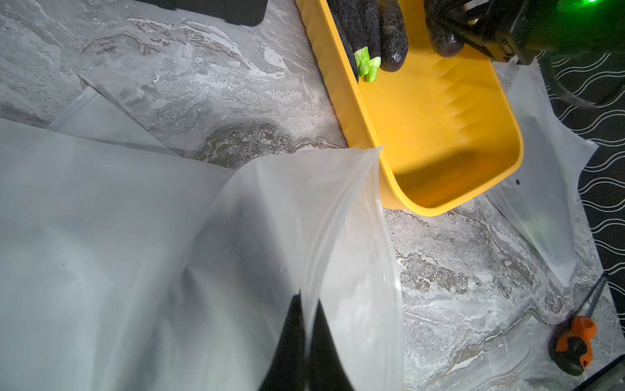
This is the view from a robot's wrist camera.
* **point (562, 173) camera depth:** 38cm
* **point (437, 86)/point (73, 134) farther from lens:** Point (437, 86)
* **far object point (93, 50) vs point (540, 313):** Point (540, 313)
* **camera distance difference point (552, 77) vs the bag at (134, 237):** 35cm
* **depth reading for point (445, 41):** 27cm
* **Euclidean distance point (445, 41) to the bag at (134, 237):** 39cm
